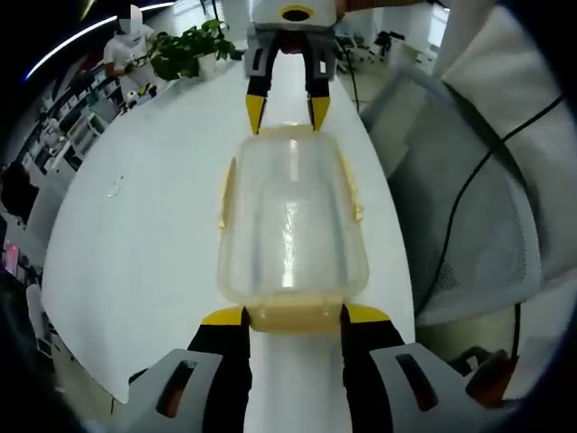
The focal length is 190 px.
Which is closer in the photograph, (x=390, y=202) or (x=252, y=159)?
(x=252, y=159)

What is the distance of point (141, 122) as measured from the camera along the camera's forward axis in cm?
47.4

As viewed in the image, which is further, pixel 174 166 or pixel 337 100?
pixel 337 100

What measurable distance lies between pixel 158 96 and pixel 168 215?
2.557 feet

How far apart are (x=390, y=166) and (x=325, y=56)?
0.779 feet

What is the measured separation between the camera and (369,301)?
20.2cm

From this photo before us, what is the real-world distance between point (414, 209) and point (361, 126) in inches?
8.37

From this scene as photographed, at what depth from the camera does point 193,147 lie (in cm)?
34.9

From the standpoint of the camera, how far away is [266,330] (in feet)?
0.370

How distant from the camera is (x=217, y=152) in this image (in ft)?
1.099

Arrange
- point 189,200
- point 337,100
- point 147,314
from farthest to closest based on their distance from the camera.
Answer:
point 337,100 → point 189,200 → point 147,314

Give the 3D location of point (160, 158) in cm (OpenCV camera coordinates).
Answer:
(-30.7, -13.6, 34.6)

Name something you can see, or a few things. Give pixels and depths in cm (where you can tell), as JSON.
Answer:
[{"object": "white table", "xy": [144, 234], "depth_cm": 25.4}, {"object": "clear plastic container", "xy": [291, 221]}]

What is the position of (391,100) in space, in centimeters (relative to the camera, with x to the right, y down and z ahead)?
(20.2, -24.0, 30.0)

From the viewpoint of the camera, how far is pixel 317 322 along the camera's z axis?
0.369ft

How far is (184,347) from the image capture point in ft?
0.574

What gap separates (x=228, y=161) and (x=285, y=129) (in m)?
0.151

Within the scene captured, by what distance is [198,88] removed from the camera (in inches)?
21.12
